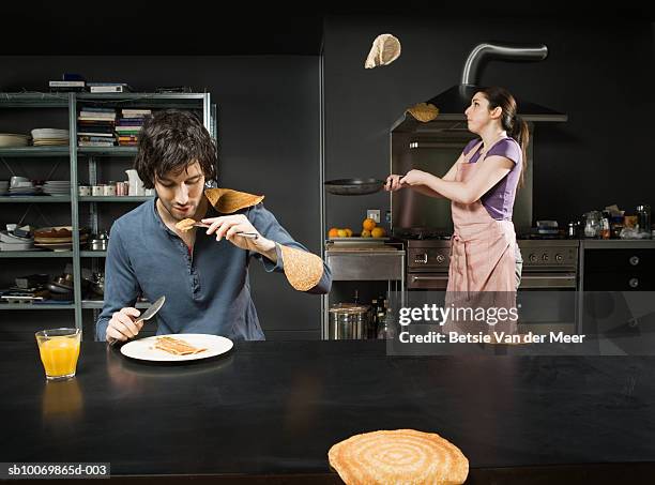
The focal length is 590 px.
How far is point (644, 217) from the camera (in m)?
4.46
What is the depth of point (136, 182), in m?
4.55
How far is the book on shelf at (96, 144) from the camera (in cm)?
449.2
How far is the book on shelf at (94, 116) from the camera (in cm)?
449.6
